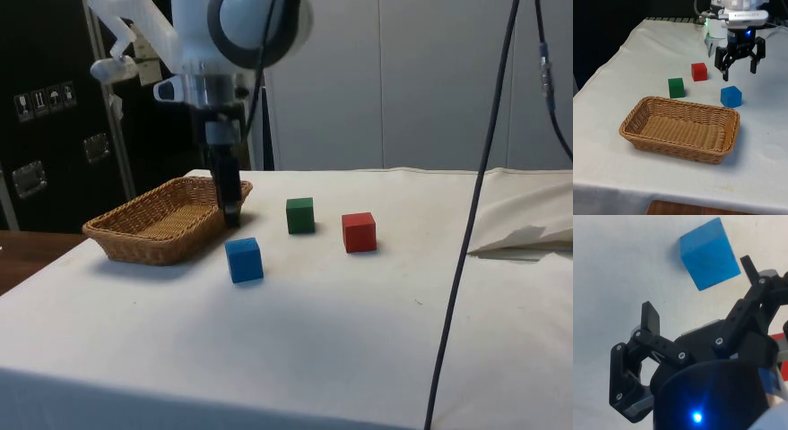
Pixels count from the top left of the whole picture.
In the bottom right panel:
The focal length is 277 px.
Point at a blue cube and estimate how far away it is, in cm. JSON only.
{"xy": [710, 254], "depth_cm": 28.3}
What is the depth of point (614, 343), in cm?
44.1
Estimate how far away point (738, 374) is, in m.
0.11
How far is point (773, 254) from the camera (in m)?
0.34
